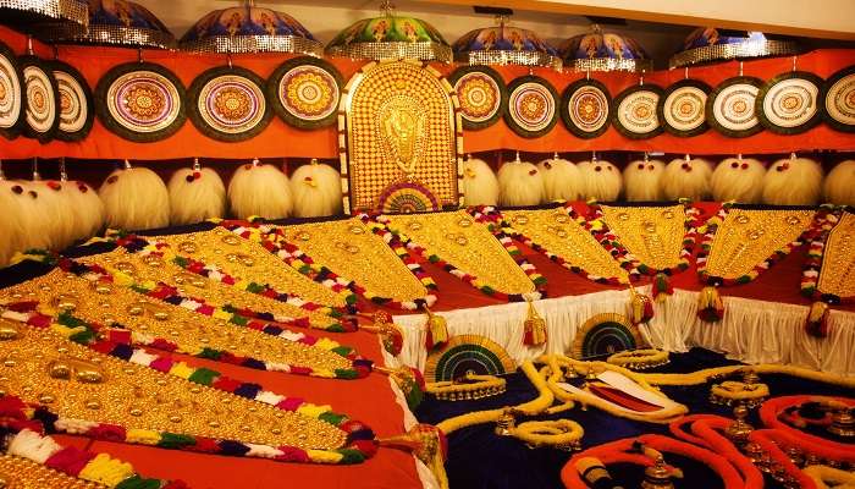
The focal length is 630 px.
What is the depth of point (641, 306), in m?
4.043
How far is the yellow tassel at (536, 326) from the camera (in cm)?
370.5
